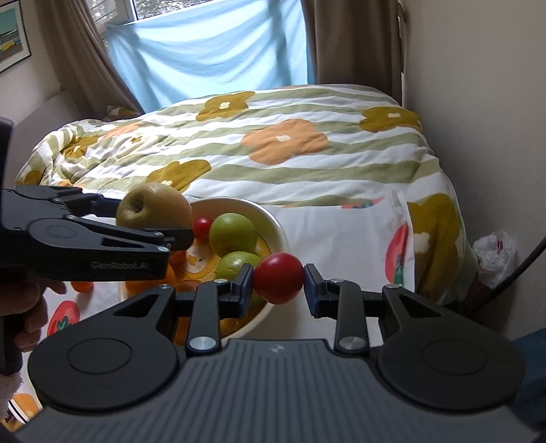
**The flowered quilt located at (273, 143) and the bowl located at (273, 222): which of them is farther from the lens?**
The flowered quilt

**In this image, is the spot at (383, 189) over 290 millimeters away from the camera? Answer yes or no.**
Yes

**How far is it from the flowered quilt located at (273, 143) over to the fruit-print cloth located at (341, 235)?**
Approx. 580 millimeters

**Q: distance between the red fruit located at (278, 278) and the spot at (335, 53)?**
Approx. 1346 millimeters

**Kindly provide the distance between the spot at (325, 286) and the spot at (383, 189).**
Approx. 542 millimeters

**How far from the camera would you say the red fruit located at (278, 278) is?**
Approx. 132 millimeters

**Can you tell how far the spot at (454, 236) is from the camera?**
Approx. 454 millimeters

